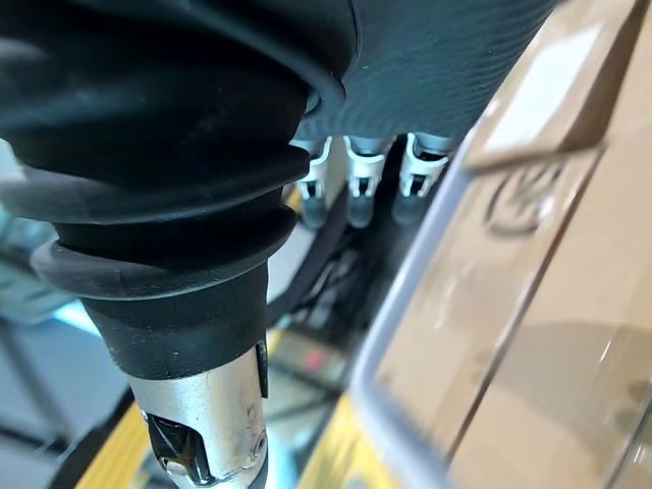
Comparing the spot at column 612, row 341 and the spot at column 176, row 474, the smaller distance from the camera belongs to the spot at column 176, row 474.
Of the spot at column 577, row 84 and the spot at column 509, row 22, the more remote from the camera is the spot at column 577, row 84.
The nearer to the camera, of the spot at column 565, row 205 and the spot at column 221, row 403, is the spot at column 221, row 403.
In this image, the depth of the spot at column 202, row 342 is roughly seven centimetres.
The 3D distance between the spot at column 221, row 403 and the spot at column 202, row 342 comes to two centimetres.
